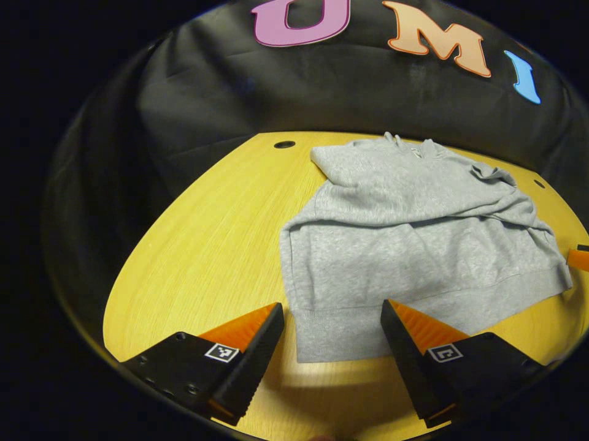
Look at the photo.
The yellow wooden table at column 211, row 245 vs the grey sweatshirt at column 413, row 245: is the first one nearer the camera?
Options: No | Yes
No
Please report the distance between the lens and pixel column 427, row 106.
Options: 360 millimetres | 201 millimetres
360 millimetres
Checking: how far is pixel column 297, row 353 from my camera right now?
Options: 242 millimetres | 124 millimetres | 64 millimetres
124 millimetres
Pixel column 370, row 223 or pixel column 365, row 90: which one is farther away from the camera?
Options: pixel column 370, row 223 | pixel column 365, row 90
pixel column 365, row 90
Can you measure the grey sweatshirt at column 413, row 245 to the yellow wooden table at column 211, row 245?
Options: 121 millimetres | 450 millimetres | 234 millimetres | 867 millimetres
234 millimetres
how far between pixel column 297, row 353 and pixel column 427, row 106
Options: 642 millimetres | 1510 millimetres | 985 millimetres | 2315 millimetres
642 millimetres
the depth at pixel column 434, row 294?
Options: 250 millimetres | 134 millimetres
134 millimetres
